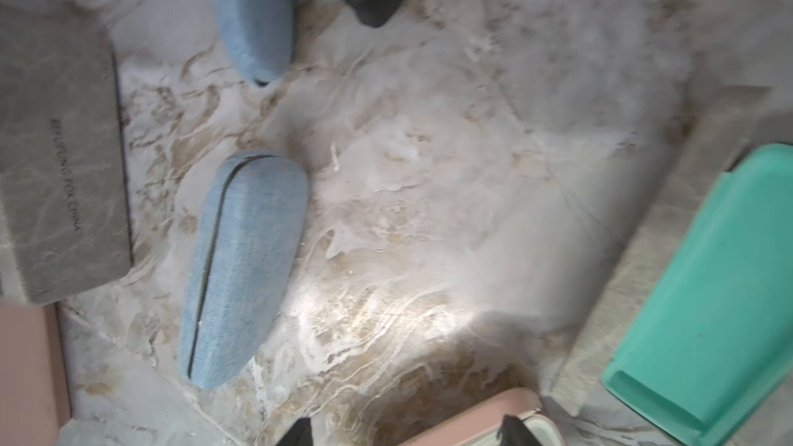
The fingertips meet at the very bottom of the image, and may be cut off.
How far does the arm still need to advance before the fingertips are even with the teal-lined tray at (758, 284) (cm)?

9.0 centimetres

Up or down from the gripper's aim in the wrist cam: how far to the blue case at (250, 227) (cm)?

up: 2.6 centimetres

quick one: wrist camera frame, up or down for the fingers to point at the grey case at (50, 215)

up

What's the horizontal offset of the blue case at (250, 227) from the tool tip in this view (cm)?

left: 8.8 centimetres

